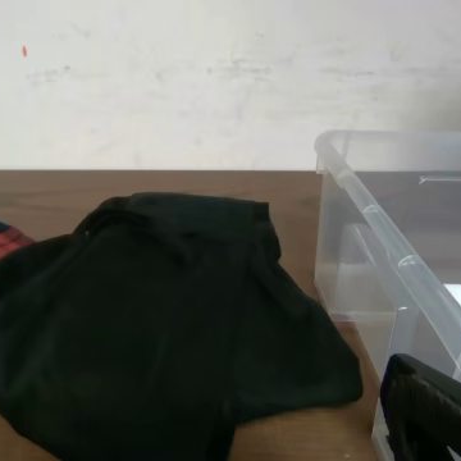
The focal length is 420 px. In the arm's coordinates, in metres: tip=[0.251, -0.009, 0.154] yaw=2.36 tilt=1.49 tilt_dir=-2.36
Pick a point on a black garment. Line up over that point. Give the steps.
Black garment: at (142, 331)
Where the gripper would land: below the image
Offset right in the image ≈ -0.019 m
Offset up in the image ≈ 0.139 m
Image right, in the arm's axes = (cos(yaw), sin(yaw)) = (cos(2.36), sin(2.36)) = (-0.710, 0.704)
Image up, in the arm's axes = (-sin(yaw), cos(yaw)) = (-0.704, -0.710)
Move = offset right × image right + offset up × image up = -0.019 × (-0.710, 0.704) + 0.139 × (-0.704, -0.710) = (-0.084, -0.112) m
Target = tip + move = (0.251, -0.009) + (-0.084, -0.112) = (0.167, -0.121) m
Distance to move = √((-0.084)² + (-0.112)²) = 0.140 m
Lined up already (within 0.02 m)? 0.140 ≥ 0.02, so no
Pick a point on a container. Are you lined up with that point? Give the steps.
Container: at (450, 260)
Where the gripper would land: below the image
Offset right in the image ≈ 0.265 m
Offset up in the image ≈ 0.260 m
Image right, in the arm's axes = (cos(yaw), sin(yaw)) = (cos(2.36), sin(2.36)) = (-0.710, 0.704)
Image up, in the arm's axes = (-sin(yaw), cos(yaw)) = (-0.704, -0.710)
Move = offset right × image right + offset up × image up = 0.265 × (-0.710, 0.704) + 0.260 × (-0.704, -0.710) = (-0.371, 0.002) m
Target = tip + move = (0.251, -0.009) + (-0.371, 0.002) = (-0.120, -0.007) m
Distance to move = √((-0.371)² + 0.002²) = 0.371 m
Lined up (within 0.02 m)? 0.371 ≥ 0.02, so no
